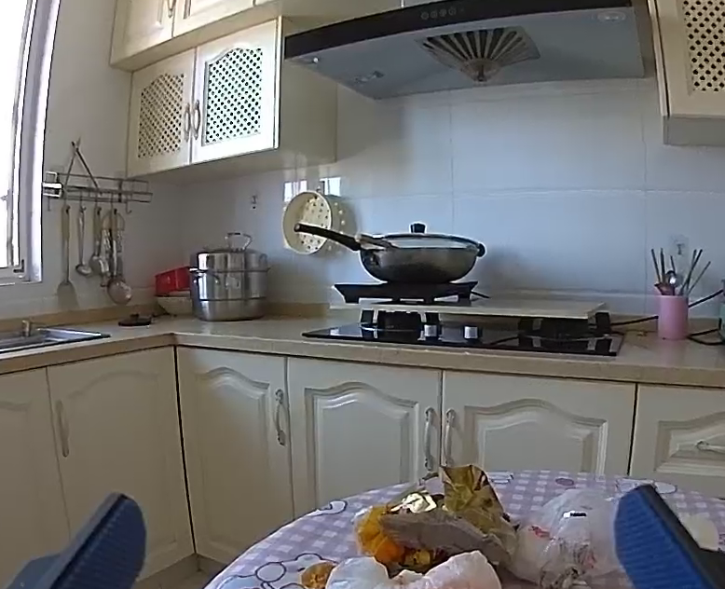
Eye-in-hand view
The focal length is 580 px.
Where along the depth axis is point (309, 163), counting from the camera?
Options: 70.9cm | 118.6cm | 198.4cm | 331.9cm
198.4cm
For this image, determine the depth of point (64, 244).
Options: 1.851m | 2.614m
1.851m
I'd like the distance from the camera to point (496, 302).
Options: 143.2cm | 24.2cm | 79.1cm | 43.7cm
143.2cm
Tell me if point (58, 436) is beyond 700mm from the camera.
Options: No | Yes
Yes
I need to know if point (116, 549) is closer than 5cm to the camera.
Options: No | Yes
No
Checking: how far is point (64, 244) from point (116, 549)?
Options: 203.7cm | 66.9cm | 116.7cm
203.7cm
